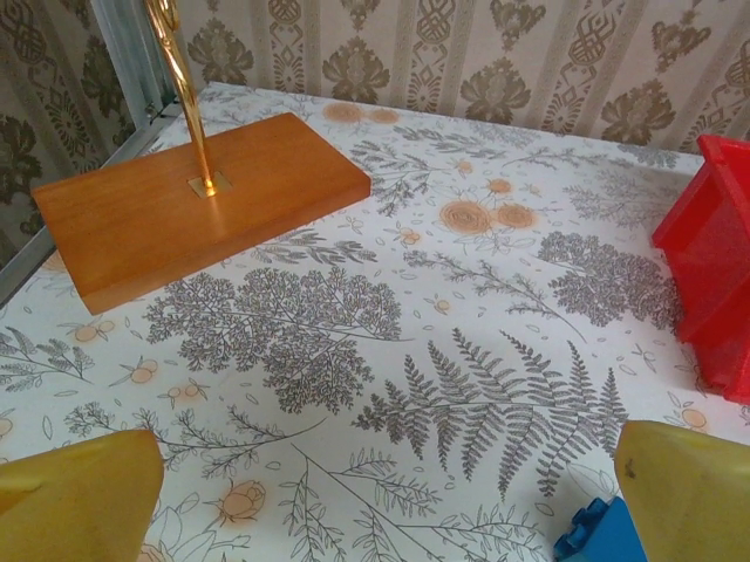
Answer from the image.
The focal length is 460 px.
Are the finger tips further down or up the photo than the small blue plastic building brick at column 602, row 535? Up
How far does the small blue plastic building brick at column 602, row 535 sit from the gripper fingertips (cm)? Roughly 14.8cm
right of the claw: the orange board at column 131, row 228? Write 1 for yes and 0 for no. 0
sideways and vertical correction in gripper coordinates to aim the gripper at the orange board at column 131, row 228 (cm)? 16.7cm to the left; 2.8cm down
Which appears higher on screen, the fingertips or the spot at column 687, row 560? The fingertips
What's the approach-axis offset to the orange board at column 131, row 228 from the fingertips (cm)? Roughly 21.6cm
